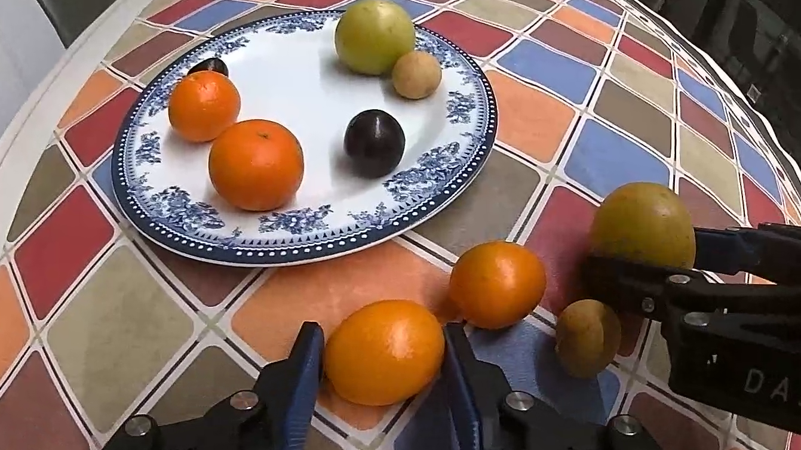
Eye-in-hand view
Looking at the image, the small tan fruit at x=416, y=74 is positioned relative to the dark plum in this vertical direction: up.
To place the green-yellow round fruit at x=375, y=36 at the plate at x=242, y=246, the robot would have to move it horizontally to the left in the image.
In this shot, the vertical image direction of the dark plum with respect to the small brown fruit at x=587, y=337 is up.
